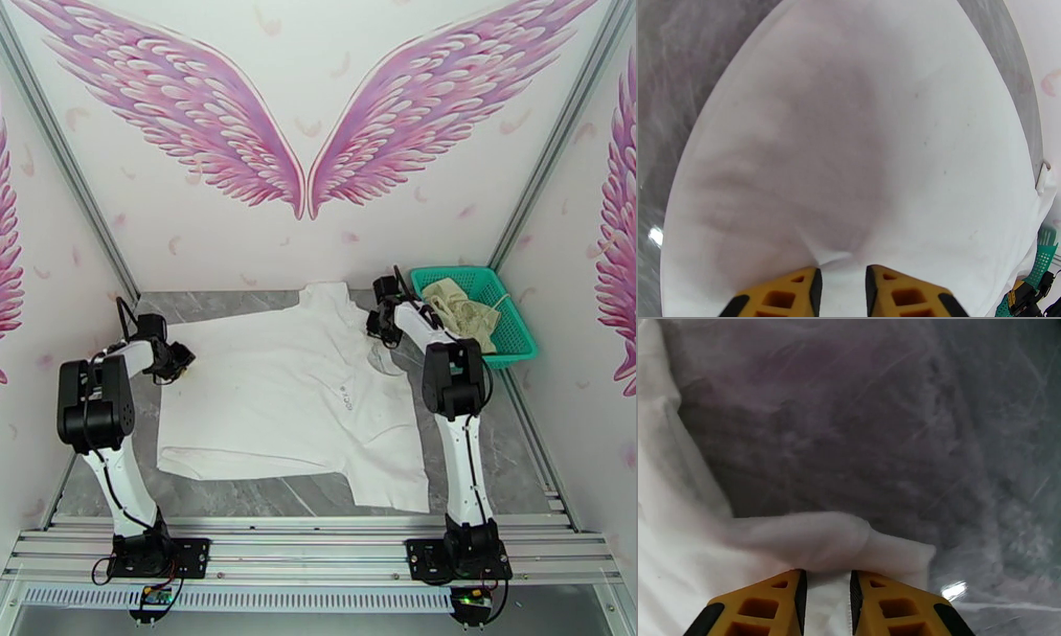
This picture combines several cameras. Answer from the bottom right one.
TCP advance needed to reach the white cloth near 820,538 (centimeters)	0.8
